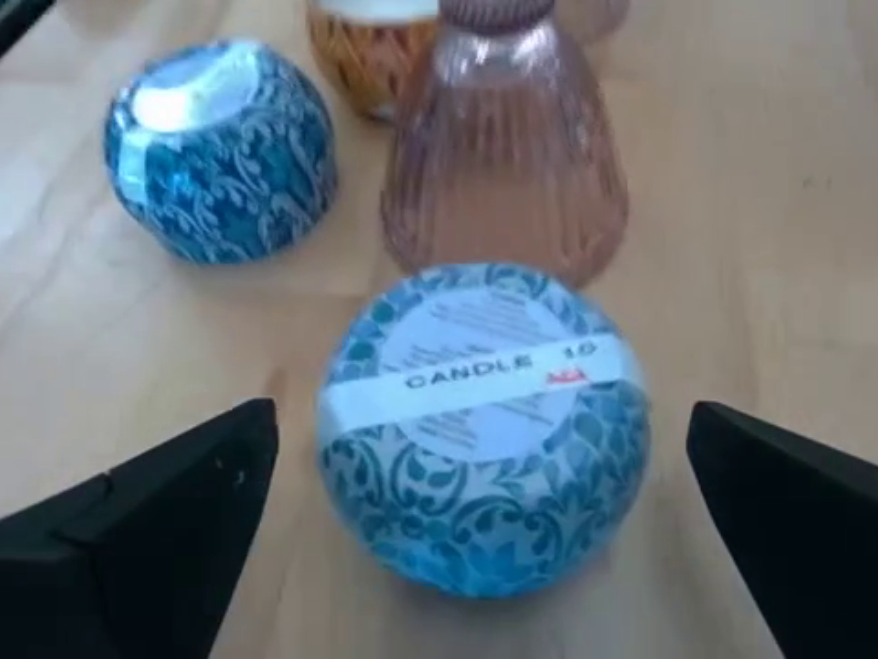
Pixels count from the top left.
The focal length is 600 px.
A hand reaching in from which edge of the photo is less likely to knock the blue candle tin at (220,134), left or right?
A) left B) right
B) right
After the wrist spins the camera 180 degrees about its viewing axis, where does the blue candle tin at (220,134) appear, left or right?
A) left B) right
B) right
